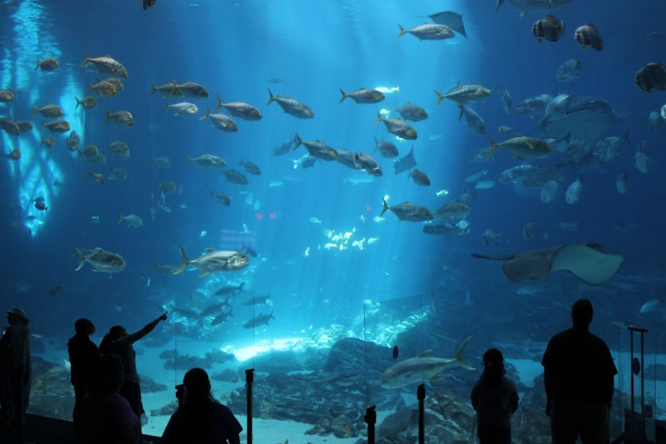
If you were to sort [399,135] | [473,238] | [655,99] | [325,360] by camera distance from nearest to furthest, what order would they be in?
[399,135]
[325,360]
[473,238]
[655,99]

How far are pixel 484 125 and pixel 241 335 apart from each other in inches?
321

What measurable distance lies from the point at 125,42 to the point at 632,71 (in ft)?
143

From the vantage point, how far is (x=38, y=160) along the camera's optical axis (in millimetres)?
43149

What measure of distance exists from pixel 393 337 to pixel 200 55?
32733mm

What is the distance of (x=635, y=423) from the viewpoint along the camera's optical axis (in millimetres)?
4033

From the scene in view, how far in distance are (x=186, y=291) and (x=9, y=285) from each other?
28.6ft

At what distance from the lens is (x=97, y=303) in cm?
2770

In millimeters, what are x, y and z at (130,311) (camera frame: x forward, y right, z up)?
(27201, -9971, -4423)

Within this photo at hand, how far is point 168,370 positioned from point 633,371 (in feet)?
51.9

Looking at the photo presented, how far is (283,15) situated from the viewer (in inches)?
1224

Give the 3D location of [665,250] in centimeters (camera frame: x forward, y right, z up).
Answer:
(2854, 1828, -157)

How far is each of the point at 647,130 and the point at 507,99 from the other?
51.6m

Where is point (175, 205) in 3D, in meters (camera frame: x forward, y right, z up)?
(40.13, -11.56, 1.23)

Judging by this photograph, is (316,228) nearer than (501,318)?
No

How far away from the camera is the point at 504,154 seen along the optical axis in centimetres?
6370

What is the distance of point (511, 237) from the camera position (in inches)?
1874

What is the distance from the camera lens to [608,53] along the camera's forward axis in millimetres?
43211

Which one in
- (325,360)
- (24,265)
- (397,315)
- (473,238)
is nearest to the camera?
(397,315)

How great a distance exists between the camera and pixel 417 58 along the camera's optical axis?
158 feet

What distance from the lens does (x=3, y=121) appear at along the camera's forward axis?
45.8 feet

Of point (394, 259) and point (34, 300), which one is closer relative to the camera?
point (34, 300)

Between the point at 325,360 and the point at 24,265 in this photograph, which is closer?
the point at 325,360
